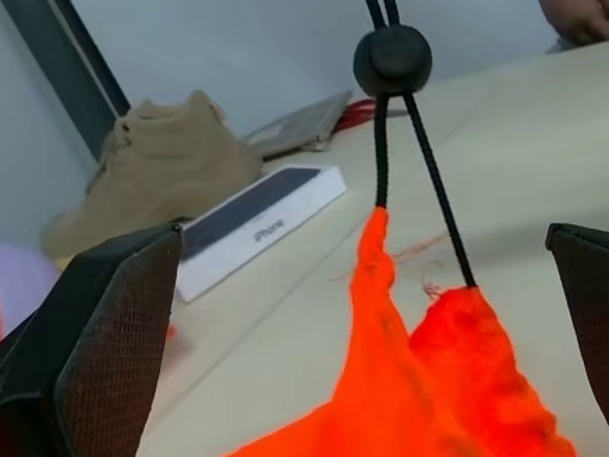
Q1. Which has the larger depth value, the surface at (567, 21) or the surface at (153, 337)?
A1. the surface at (567, 21)

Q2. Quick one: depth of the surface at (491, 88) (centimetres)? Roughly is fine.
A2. 62 centimetres

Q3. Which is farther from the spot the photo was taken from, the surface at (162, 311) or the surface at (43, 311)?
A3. the surface at (162, 311)

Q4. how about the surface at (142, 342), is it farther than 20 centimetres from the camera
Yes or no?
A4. no

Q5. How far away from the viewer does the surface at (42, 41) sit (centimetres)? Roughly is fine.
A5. 90 centimetres

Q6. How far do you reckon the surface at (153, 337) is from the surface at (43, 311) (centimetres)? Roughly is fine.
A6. 2 centimetres

